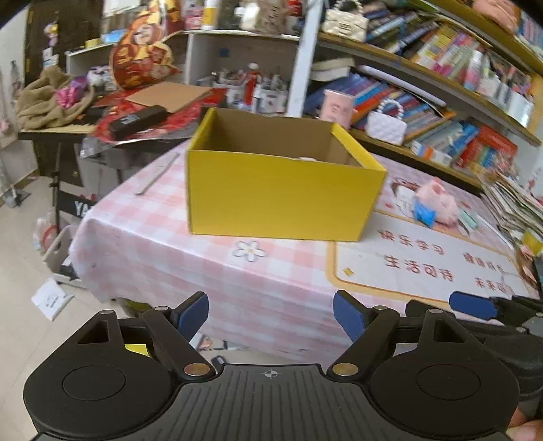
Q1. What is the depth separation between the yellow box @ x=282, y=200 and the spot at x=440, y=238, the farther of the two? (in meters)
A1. 0.119 meters

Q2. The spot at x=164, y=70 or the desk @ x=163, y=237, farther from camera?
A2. the spot at x=164, y=70

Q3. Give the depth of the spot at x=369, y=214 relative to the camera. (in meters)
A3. 0.334 meters

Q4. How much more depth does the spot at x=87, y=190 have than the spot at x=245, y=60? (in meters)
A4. 0.310 meters

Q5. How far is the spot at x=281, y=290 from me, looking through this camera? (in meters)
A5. 0.297 meters

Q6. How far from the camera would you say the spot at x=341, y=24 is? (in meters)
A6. 0.524 meters

